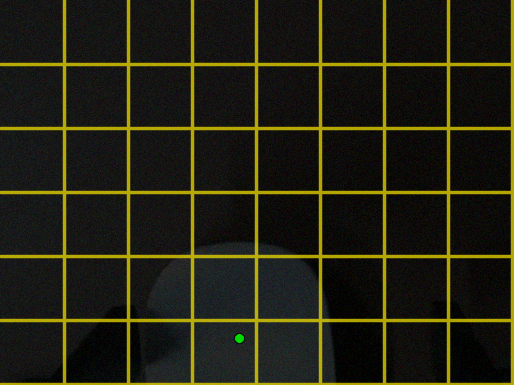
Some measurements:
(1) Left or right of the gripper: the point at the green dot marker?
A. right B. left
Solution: B
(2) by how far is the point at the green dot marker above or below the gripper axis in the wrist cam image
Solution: down: 0.5 centimetres
